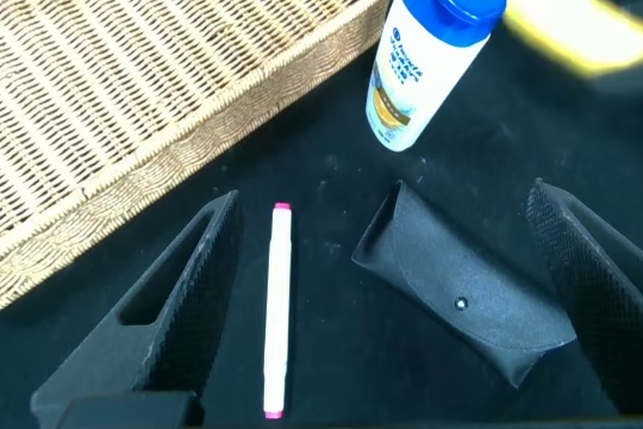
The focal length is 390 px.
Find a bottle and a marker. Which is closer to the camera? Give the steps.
Bottle: pixel (437, 30), depth ≈ 18.0 cm
Marker: pixel (279, 280), depth ≈ 28.5 cm
Compare the depths: 18.0 < 28.5
Closer: bottle
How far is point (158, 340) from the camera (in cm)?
7.2
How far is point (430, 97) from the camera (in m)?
0.233
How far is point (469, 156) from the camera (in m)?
0.330
